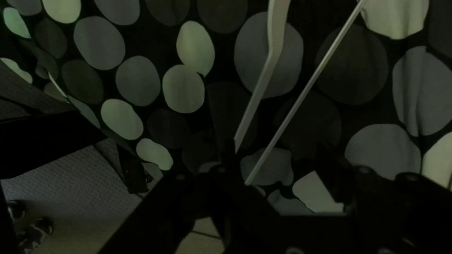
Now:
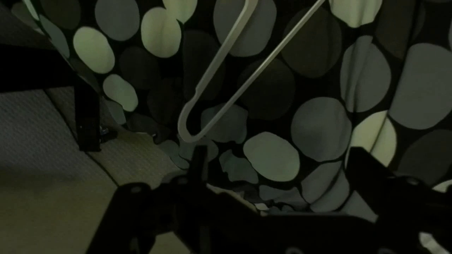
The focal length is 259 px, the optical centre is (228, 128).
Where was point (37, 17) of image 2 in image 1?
[66, 96]
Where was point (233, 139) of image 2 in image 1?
[279, 180]
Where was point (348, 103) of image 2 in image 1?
[410, 126]
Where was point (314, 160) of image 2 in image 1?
hidden
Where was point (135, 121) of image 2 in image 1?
hidden
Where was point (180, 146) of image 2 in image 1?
hidden
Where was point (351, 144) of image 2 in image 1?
[423, 173]
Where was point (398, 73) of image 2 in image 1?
out of view
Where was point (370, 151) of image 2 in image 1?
[450, 178]
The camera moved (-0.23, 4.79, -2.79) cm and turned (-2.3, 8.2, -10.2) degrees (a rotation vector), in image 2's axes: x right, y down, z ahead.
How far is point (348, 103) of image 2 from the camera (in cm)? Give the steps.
In image 1: (410, 126)
Lens distortion: small
Without the rotation = (410, 126) rotated by (2.3, -8.2, 10.2) degrees = (358, 143)
Parallax in y = 143 - 103 = 40 px
Pixels from centre = 143 - 128 = 15 px
Depth = (focal length * move down - pixels from centre * move ahead) / parallax = (259 * 4.79 - 15 * (-2.79)) / 40 = (1240.61 - (-41.85)) / 40 = 1282.46 / 40 = 32.1 cm
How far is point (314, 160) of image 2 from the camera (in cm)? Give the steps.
In image 1: hidden, so can't triangulate
Depth ~ 35.5 cm
